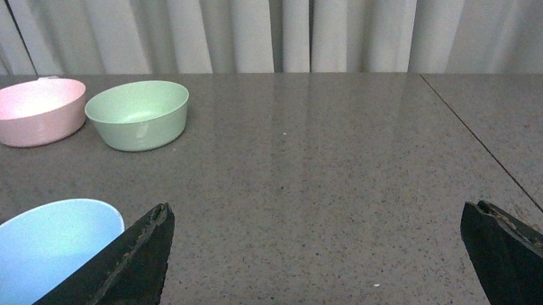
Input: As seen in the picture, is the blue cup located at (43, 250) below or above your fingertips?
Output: Below.
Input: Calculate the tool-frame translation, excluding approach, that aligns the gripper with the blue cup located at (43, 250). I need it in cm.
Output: Left: 15.0cm and down: 10.0cm.
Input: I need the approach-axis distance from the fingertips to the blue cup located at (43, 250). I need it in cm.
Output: 7.2cm.
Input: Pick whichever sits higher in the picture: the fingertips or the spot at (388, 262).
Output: The fingertips.
